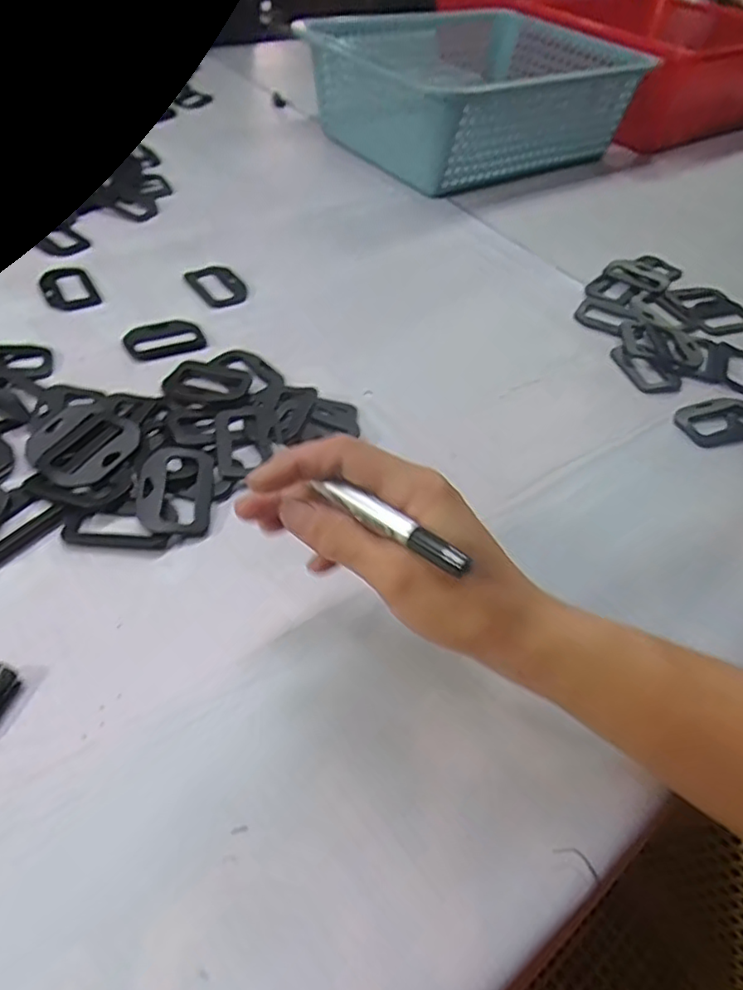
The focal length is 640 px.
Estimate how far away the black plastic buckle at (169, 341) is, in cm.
49.3
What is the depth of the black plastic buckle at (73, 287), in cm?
52.8
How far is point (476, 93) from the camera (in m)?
0.73
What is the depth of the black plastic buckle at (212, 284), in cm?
55.8
